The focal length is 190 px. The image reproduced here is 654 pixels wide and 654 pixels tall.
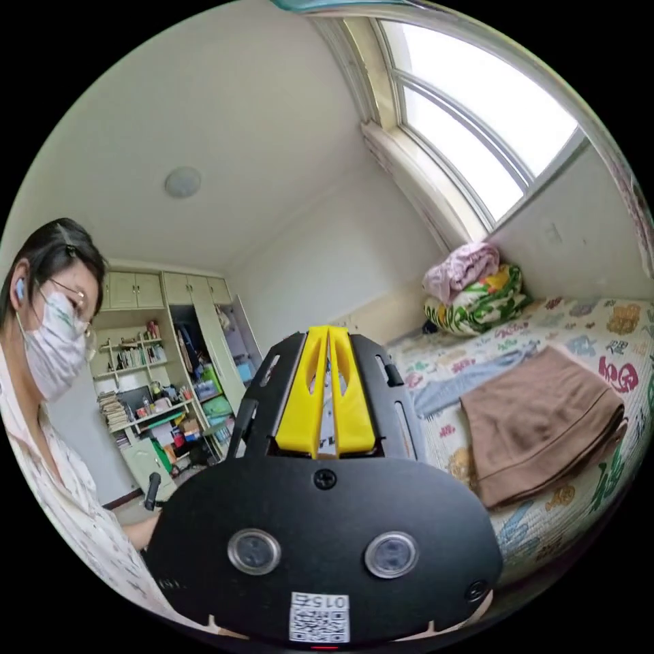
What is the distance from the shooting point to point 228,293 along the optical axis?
5.187 meters

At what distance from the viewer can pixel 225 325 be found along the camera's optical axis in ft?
15.623

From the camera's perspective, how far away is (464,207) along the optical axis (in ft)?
6.997

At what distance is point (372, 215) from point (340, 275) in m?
1.477

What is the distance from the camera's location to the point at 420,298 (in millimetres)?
3455

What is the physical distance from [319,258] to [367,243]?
3.556 ft

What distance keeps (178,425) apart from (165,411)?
1.859ft

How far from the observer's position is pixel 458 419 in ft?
2.636

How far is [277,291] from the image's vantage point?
454.5 centimetres

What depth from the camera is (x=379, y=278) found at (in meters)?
3.684

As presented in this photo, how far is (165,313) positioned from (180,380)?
153.8cm

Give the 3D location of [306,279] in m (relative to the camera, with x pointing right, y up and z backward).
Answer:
(-0.439, 1.173, -4.244)

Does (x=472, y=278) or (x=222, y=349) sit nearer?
(x=472, y=278)

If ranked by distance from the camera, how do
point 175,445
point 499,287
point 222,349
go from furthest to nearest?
point 222,349 → point 175,445 → point 499,287

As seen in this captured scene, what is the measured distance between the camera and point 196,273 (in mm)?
4320

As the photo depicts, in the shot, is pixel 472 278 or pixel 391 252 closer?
pixel 472 278

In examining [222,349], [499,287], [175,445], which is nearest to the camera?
[499,287]

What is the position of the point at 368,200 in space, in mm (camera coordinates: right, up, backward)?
(899, 2821, -3563)

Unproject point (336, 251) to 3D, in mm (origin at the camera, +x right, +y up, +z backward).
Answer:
(209, 1713, -3938)

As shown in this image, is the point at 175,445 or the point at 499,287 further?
the point at 175,445

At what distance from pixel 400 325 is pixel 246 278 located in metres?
4.056

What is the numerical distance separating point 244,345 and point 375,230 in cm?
433.6

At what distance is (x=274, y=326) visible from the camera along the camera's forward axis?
15.248ft
